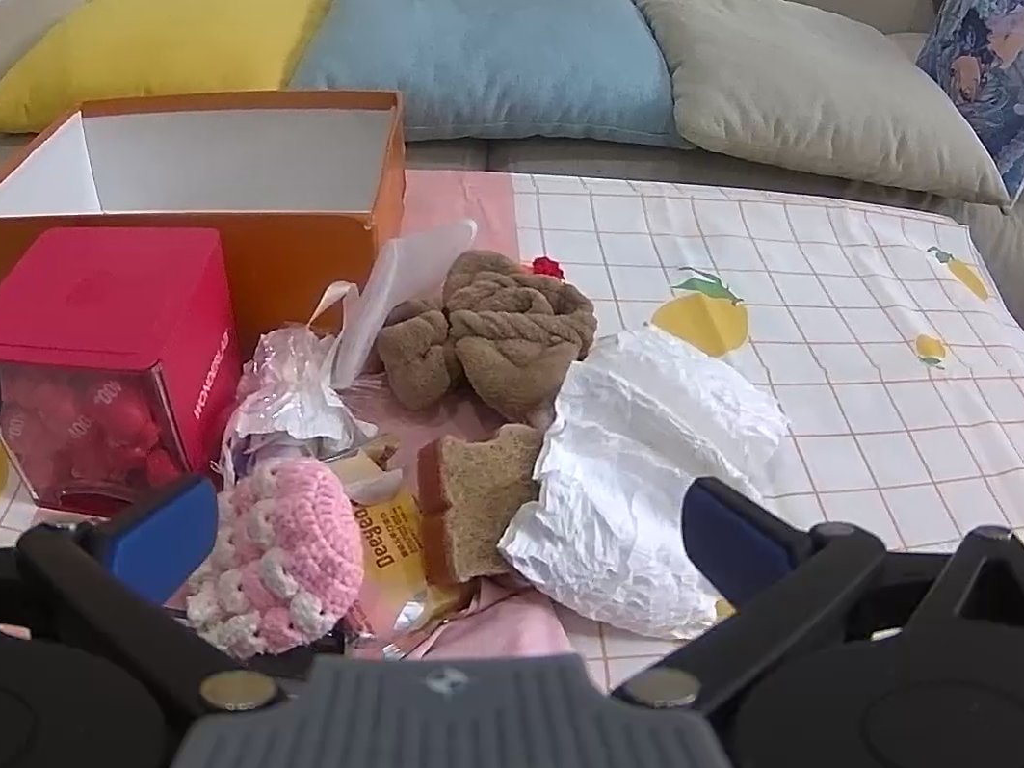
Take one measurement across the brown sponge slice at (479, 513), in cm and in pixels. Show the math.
True size ≈ 6.0 cm
Edge pixels: (479, 441), (479, 576)
Apparent size = 576 - 441 = 135 px
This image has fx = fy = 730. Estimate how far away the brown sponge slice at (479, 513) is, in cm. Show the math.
Depth = focal length × true size / apparent size = 730 × 6.0 / 135 = 32.4 cm
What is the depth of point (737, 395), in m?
0.394
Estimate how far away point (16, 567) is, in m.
0.078
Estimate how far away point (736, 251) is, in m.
0.600
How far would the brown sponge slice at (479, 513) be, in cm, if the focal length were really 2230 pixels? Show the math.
Depth = focal length × true size / apparent size = 2230 × 6.0 / 135 = 99.1 cm
